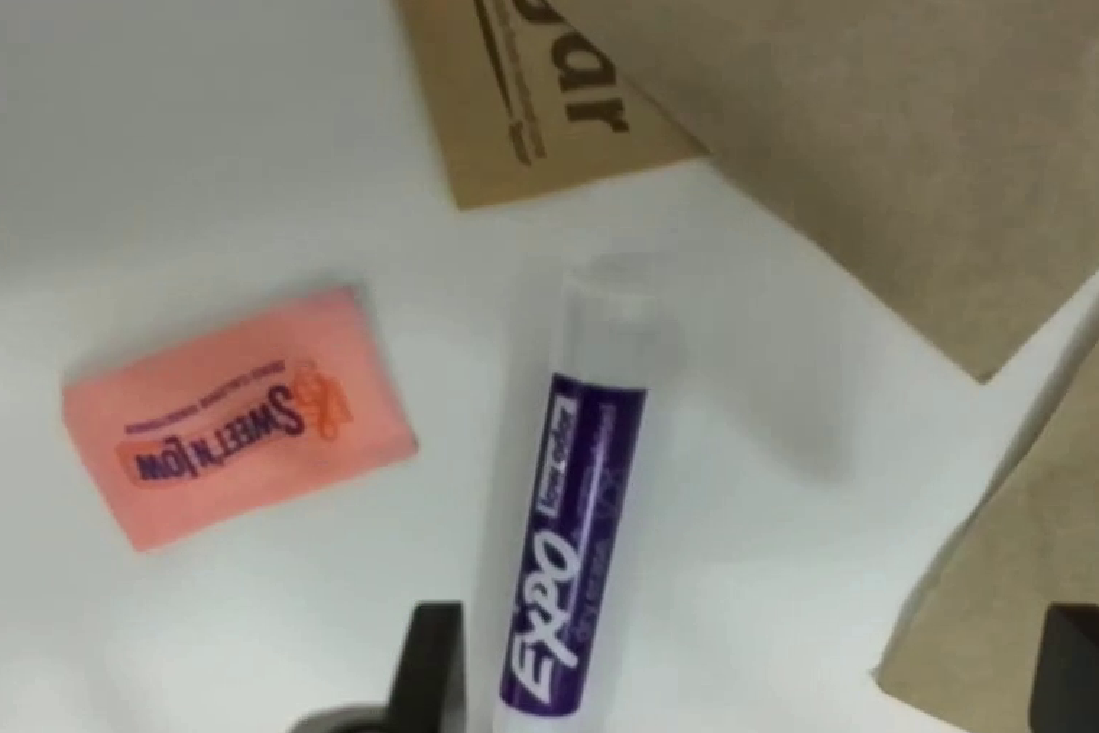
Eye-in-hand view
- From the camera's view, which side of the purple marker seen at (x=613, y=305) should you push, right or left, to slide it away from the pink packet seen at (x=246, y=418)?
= left
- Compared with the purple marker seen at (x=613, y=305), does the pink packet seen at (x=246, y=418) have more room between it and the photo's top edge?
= yes
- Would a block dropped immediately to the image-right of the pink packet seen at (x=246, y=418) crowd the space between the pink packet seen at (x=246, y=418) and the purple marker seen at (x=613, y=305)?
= yes
